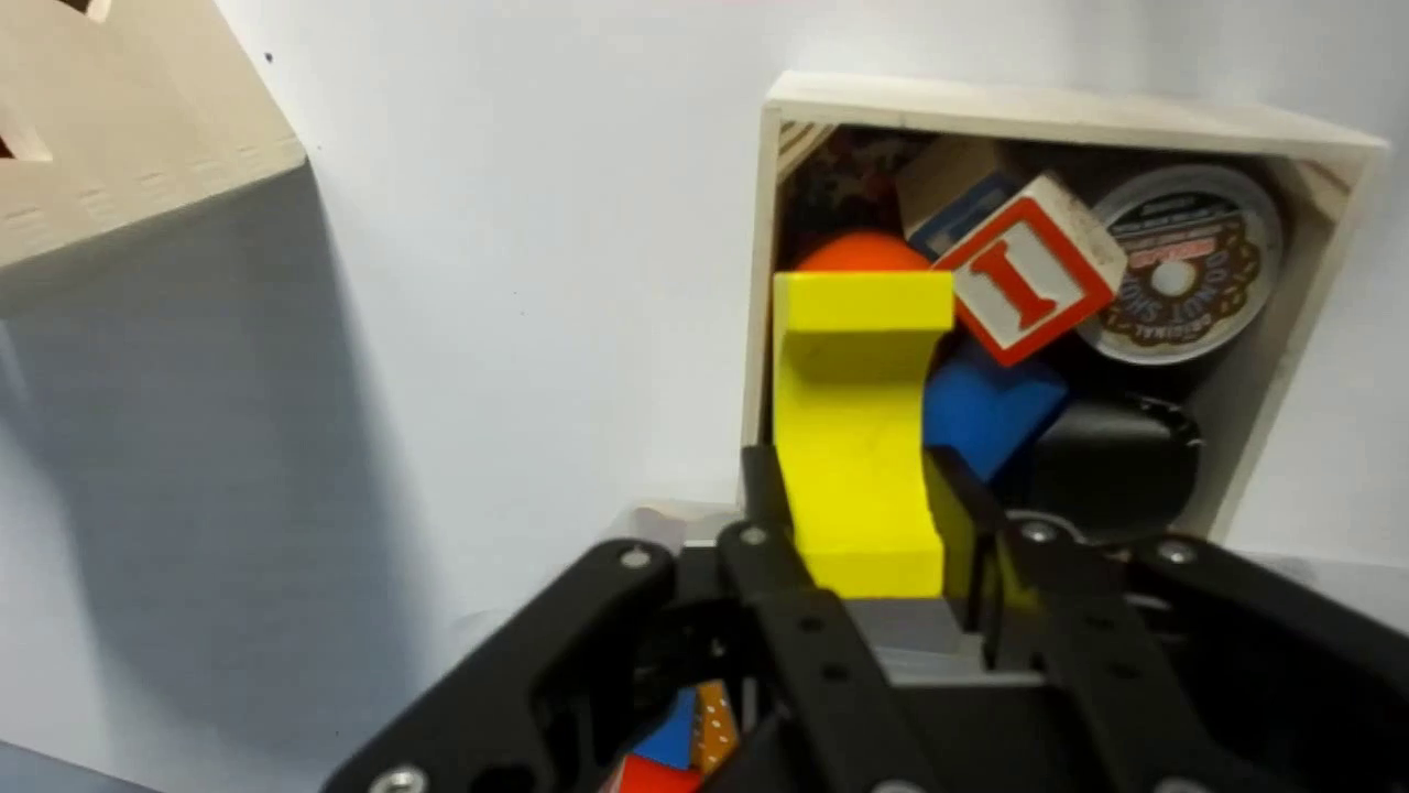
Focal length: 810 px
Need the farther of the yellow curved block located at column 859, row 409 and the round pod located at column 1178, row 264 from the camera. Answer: the round pod
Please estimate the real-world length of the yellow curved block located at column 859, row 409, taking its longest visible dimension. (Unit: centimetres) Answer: Around 6.3 centimetres, longest side.
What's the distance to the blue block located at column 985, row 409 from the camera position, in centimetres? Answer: 20.6 centimetres from the camera.
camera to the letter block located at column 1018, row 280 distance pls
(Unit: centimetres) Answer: Roughly 18.3 centimetres from the viewpoint.
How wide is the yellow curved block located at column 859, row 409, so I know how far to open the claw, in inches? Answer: It measures about 1.2 inches.
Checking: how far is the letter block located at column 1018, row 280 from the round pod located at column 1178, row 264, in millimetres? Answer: About 46 millimetres apart.
